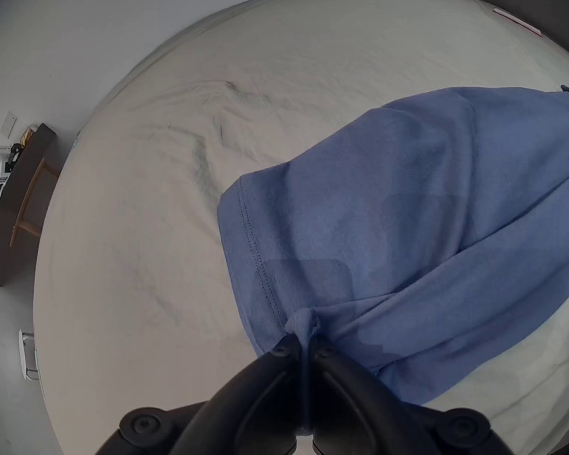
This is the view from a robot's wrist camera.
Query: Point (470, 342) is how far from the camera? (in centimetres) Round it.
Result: Approximately 8 cm
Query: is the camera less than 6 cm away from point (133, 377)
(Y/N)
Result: N
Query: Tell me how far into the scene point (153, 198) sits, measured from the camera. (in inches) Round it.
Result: Approximately 8 in
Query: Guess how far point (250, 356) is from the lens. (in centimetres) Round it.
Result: Approximately 12 cm
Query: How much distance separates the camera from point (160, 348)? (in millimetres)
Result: Approximately 140 mm
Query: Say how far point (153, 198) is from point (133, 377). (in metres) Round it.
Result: Approximately 0.18 m
